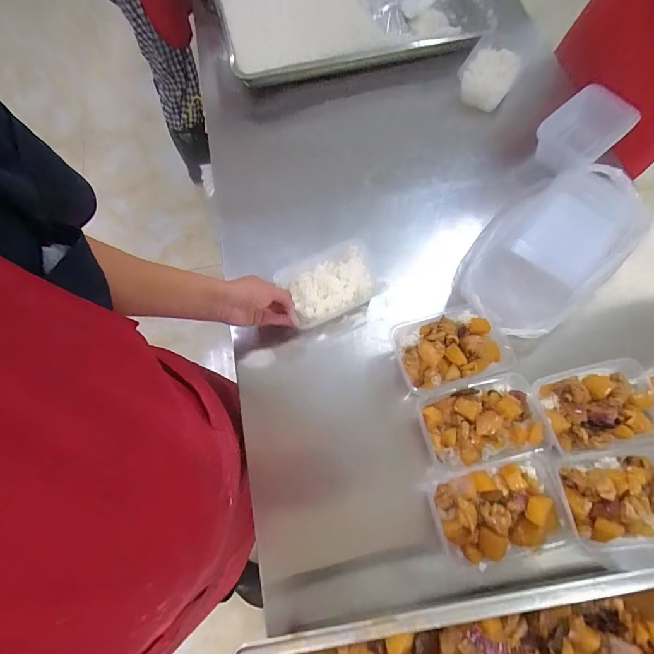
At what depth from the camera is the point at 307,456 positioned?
0.754 meters

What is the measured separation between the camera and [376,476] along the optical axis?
2.303ft

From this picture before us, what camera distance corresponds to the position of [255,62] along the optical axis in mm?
1233

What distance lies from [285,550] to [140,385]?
57.1 cm

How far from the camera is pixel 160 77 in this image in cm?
128.3

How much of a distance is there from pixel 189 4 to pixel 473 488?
1468mm

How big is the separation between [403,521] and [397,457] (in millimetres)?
111

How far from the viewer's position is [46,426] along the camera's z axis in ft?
0.725

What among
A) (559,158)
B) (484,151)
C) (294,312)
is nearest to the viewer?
(294,312)

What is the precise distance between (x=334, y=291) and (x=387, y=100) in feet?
1.560

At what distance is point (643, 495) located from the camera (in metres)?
0.493

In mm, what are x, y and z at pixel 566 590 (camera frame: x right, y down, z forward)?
(249, 274, 402)

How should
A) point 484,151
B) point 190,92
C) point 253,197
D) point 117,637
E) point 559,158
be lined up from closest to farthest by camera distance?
1. point 117,637
2. point 559,158
3. point 484,151
4. point 253,197
5. point 190,92

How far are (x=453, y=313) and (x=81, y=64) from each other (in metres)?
1.923

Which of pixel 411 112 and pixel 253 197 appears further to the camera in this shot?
pixel 253 197

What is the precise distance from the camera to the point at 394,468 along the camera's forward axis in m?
0.683

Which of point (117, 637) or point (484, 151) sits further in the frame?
point (484, 151)

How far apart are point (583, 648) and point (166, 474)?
44.0cm

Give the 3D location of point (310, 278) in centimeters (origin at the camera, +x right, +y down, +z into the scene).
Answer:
(-2.7, -8.1, 65.1)

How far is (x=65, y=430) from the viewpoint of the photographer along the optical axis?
23.1 cm

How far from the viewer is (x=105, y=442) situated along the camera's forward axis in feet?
0.847

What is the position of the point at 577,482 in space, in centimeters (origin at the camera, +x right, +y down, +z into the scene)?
(31.9, 19.8, 49.3)

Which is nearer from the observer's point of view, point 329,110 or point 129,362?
point 129,362
